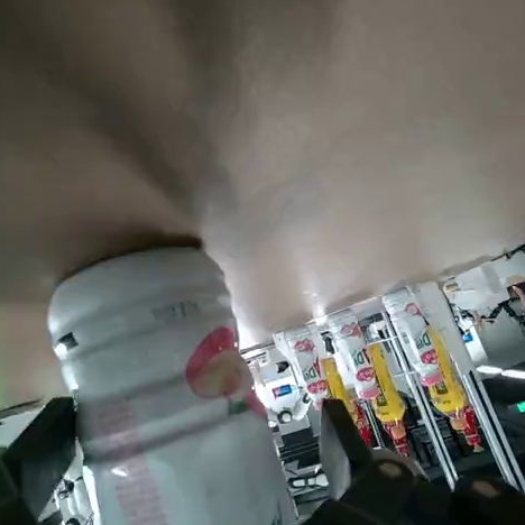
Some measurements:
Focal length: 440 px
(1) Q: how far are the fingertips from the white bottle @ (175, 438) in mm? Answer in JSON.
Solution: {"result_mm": 38}
